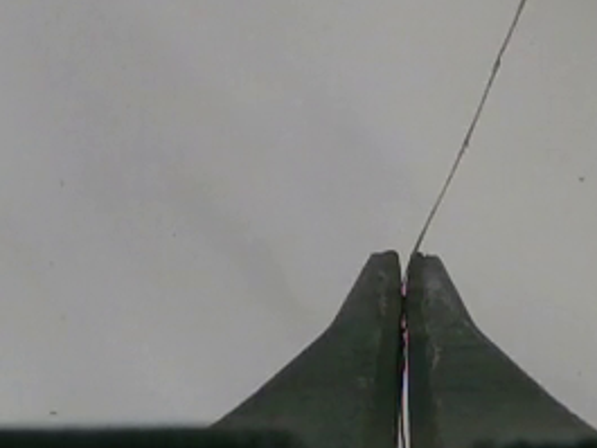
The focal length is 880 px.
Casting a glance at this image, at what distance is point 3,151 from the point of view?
0.368 m

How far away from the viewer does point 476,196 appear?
0.836 feet

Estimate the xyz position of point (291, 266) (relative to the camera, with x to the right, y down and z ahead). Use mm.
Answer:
(-1, 14, 291)

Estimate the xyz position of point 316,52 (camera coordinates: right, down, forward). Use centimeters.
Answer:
(0.6, -5.6, 28.5)

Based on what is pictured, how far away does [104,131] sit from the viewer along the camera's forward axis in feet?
1.106

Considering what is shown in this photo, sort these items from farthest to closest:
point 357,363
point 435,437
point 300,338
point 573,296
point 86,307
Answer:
point 86,307 > point 300,338 > point 573,296 > point 357,363 > point 435,437

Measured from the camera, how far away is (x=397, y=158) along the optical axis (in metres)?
0.269

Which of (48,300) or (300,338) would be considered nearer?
(300,338)

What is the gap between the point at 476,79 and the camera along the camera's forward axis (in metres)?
0.254

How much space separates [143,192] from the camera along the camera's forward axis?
0.327 m

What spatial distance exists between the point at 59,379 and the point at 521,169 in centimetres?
20.0

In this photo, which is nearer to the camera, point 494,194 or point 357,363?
point 357,363

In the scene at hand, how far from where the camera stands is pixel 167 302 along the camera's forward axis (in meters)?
0.321

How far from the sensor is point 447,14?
25.8 centimetres

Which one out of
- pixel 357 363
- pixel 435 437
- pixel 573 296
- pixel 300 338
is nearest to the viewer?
pixel 435 437

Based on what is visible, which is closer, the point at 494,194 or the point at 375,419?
the point at 375,419

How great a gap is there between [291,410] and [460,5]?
0.644 ft

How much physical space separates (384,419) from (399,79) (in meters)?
0.195

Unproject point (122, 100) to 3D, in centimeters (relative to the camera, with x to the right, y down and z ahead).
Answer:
(-6.3, -4.6, 33.2)

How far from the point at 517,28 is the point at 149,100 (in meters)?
0.140

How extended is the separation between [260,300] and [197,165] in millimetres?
53

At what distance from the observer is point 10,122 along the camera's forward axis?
36.6 cm

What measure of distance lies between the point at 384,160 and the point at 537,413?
0.638 ft
